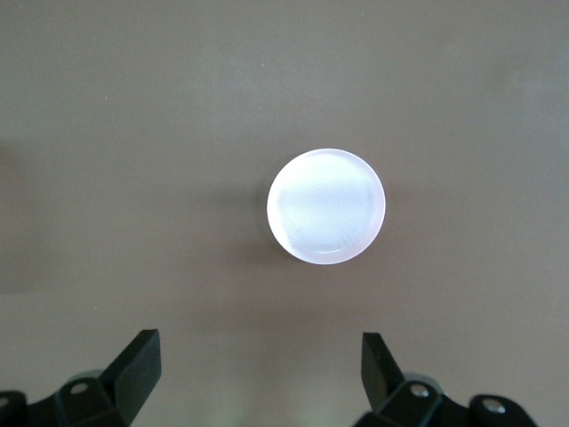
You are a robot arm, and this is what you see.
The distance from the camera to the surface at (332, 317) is 60.0 cm.
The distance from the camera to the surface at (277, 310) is 59.7 cm.
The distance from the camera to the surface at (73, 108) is 52.0 cm.
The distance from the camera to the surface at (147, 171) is 54.2 cm.
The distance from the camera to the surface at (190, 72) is 51.1 cm.
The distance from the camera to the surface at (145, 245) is 56.8 cm.
